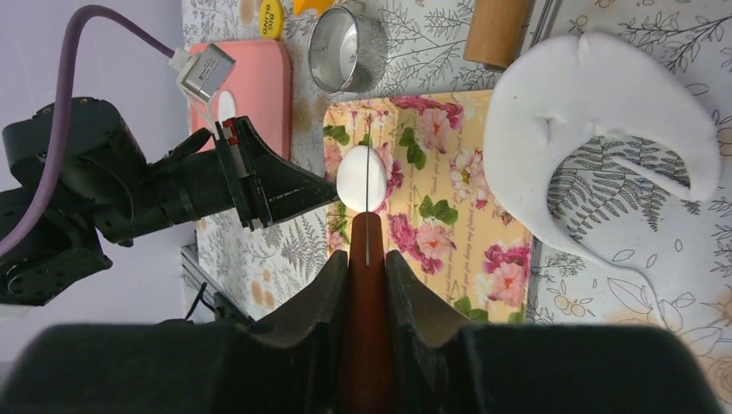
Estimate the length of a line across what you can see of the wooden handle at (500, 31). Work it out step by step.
True span ≈ 3.1 cm
Endpoints: (471, 24), (520, 37)
Apparent span = √((520 − 471)² + (37 − 24)²) = 51 px
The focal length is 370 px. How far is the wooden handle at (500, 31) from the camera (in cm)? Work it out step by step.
Depth = focal length × true span / apparent span = 370 × 3.1 / 51 = 22.5 cm
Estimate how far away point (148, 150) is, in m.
0.752
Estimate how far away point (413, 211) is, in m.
0.317
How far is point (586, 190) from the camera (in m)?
0.222
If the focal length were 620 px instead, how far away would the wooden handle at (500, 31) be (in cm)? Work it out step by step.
Depth = focal length × true span / apparent span = 620 × 3.1 / 51 = 37.7 cm
